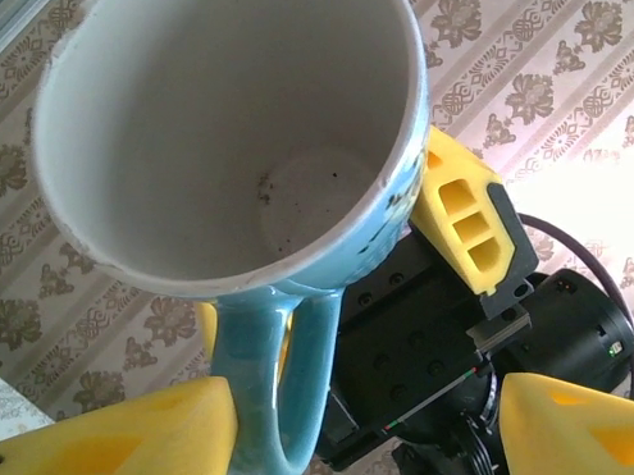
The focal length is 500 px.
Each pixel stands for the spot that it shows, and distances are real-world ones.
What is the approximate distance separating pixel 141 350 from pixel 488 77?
57.7 centimetres

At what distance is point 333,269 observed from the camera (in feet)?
0.32

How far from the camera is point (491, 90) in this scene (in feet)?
2.08

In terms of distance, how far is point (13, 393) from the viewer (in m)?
0.60

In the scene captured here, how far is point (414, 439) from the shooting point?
22.4cm

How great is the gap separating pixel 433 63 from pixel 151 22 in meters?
0.57

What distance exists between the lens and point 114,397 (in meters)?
0.68

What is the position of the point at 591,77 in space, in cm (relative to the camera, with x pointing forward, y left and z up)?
(63.2, -36.9, 21.5)

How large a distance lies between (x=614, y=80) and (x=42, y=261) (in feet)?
2.58

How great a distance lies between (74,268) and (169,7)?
0.61 metres

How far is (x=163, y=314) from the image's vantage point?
663mm

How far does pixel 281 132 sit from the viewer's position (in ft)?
0.56

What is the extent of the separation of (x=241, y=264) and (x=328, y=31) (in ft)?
0.25

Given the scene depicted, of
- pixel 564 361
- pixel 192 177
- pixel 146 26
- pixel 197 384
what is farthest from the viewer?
pixel 564 361

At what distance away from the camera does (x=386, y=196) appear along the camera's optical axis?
0.282 ft

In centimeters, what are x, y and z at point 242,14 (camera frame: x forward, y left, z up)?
(12.6, 1.9, 5.7)

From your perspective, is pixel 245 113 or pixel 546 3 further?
pixel 546 3

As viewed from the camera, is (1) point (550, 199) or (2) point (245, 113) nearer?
(2) point (245, 113)

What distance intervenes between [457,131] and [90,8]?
59.0cm

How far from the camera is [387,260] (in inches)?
8.61

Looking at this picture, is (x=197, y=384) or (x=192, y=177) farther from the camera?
(x=192, y=177)

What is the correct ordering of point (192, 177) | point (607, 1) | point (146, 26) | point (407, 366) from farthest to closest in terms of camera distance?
point (607, 1) → point (407, 366) → point (192, 177) → point (146, 26)

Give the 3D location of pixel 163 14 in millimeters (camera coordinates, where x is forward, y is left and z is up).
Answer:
(120, 37, 54)
